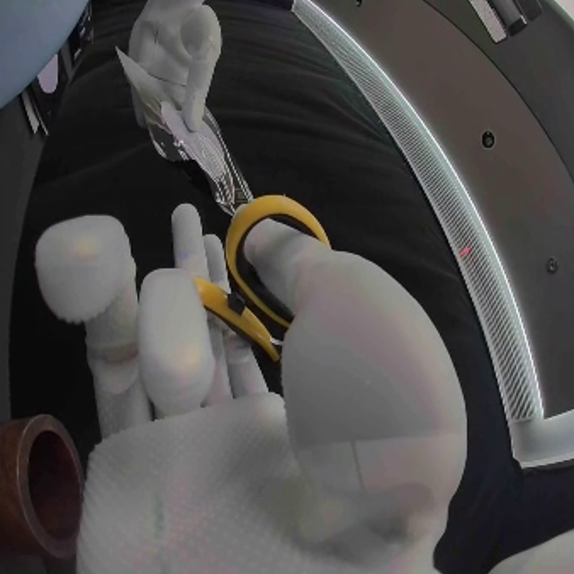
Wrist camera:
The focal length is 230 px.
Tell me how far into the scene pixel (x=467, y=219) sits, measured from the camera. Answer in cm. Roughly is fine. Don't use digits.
One hundred eleven centimetres
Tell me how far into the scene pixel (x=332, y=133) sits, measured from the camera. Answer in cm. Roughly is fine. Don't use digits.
One hundred ten centimetres
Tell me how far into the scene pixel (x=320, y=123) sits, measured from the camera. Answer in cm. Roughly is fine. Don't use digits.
One hundred nine centimetres
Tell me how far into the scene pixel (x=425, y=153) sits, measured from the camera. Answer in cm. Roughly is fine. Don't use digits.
One hundred twenty-three centimetres
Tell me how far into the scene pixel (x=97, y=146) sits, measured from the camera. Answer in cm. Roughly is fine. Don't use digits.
Fifty-eight centimetres
